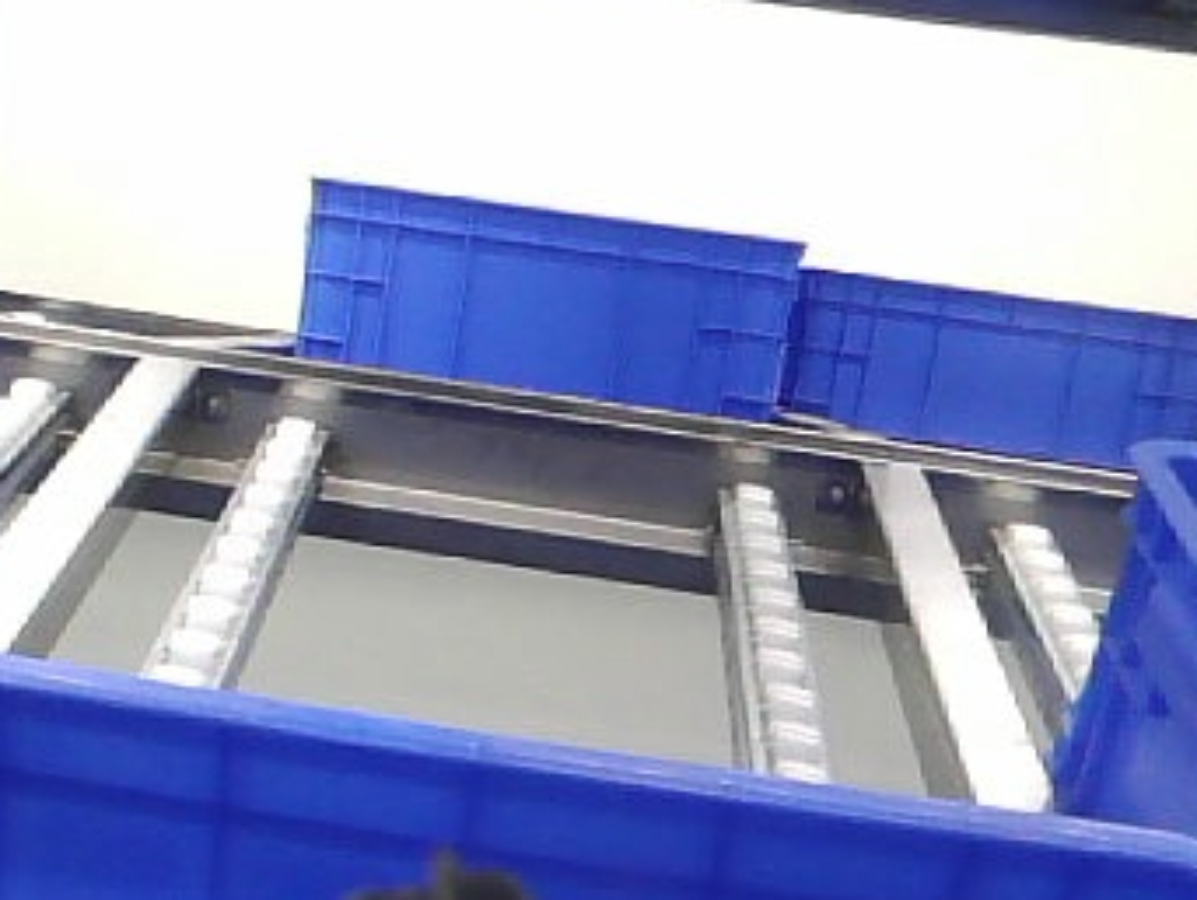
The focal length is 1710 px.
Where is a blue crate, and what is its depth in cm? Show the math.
Position in the image: (530, 299)
Endpoints: (304, 268), (786, 333)
Size in pixels = sqrt((786 - 304)^2 + (333 - 268)^2) = 486 px
True size ≈ 39.2 cm
Depth = focal length * true size / size in pixels = 1710 * 39.2 / 486 = 137.9 cm
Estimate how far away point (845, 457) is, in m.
1.078
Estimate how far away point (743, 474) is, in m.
1.091
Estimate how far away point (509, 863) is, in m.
0.468
